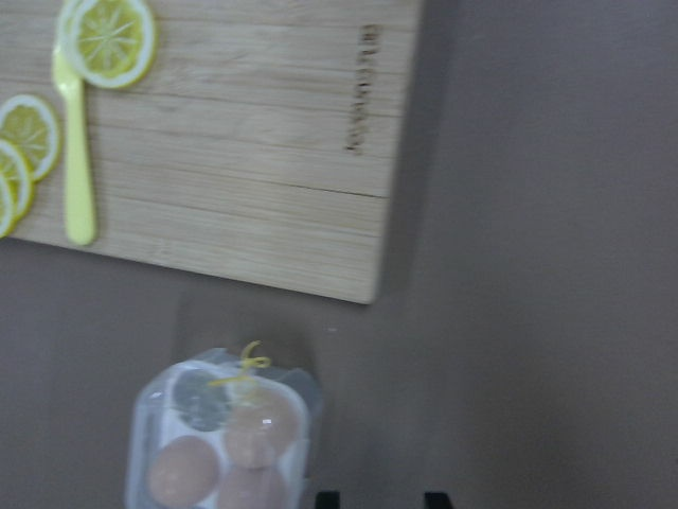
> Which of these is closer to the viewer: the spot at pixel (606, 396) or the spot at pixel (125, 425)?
The spot at pixel (606, 396)
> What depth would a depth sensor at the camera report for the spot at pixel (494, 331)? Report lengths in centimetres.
28.9 centimetres
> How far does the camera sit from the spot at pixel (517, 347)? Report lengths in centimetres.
28.7 centimetres
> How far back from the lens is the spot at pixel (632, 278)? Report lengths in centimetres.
26.5 centimetres
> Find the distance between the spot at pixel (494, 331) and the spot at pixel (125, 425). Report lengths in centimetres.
28.1 centimetres
